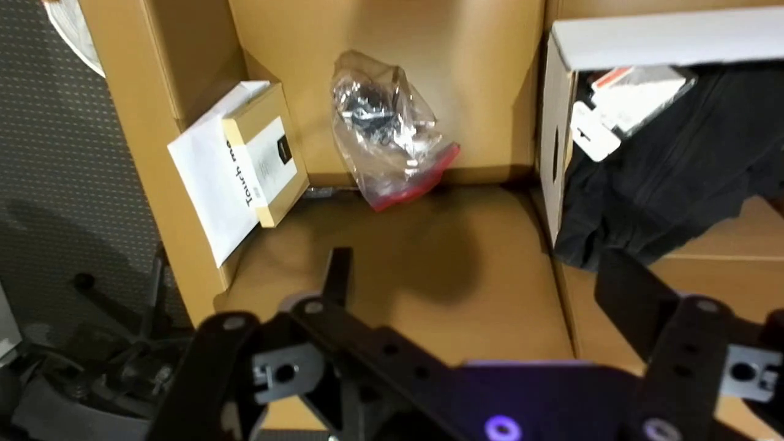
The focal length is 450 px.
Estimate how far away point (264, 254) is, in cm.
84.9
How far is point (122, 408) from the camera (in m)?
1.684
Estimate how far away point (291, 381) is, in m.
0.116
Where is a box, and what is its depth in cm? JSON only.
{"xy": [257, 126], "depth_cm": 79.5}
